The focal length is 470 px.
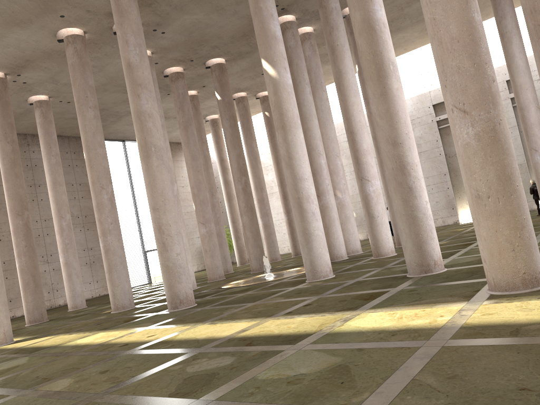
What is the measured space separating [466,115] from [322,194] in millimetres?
12333

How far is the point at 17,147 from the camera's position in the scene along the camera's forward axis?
64.0ft

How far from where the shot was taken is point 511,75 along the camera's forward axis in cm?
1945

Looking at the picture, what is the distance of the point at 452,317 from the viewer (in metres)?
6.12

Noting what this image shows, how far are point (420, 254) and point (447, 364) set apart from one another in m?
6.11

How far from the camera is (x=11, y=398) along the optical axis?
671 cm

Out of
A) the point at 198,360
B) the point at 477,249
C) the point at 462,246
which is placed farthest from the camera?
the point at 462,246

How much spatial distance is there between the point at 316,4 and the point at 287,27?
1.48m

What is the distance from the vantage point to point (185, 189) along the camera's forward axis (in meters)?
37.5

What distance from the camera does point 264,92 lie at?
29.8 m

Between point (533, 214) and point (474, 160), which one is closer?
point (474, 160)

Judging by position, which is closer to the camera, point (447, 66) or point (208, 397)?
point (208, 397)

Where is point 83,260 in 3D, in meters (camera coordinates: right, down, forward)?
(-11.70, 3.61, 29.26)

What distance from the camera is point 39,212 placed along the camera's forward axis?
90.8 feet

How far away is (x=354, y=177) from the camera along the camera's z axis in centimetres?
3178

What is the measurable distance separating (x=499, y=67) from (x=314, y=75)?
475 inches

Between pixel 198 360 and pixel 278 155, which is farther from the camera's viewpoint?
pixel 278 155

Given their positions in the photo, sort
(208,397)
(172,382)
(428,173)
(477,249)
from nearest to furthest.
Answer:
(208,397) < (172,382) < (477,249) < (428,173)

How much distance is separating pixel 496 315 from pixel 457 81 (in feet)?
11.4

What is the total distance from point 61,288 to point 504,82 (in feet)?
92.3

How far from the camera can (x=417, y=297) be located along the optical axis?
7.94 m

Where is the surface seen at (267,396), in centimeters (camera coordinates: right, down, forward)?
(-2, 189, 456)

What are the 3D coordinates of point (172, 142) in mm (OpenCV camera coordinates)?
(-7786, -4832, 37425)
